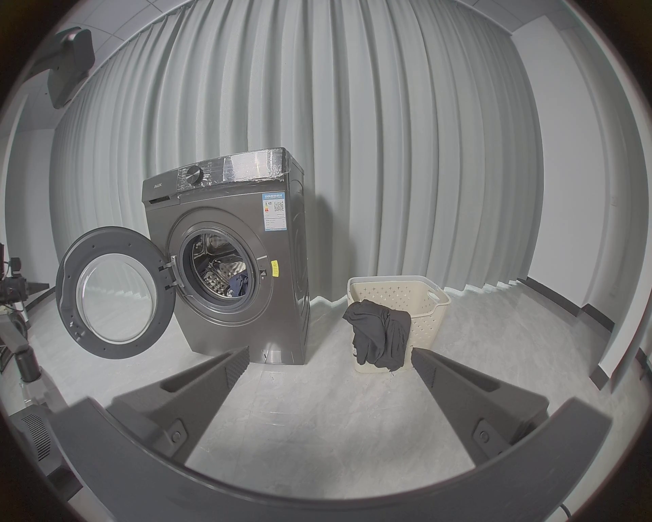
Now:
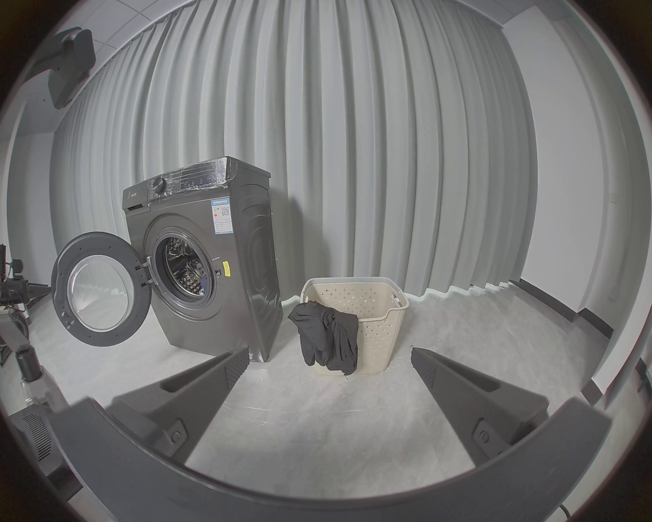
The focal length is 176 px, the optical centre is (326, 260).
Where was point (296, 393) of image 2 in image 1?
[342, 394]
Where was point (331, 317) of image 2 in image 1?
[386, 315]
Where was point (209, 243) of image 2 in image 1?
[255, 240]
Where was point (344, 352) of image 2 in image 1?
[395, 348]
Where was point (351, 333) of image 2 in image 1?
[406, 329]
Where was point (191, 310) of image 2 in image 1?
[223, 314]
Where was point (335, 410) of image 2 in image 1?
[383, 407]
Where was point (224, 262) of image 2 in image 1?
[273, 261]
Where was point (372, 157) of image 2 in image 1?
[399, 159]
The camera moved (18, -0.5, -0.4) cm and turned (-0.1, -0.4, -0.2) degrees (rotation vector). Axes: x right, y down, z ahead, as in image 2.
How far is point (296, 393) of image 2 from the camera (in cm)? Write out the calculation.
Same point in image 1: (342, 394)
Lens distortion: too large to triangulate
Estimated depth ~ 58.9 cm
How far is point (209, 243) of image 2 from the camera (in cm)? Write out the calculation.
Same point in image 1: (255, 240)
Lens distortion: too large to triangulate
Estimated depth ~ 52.9 cm
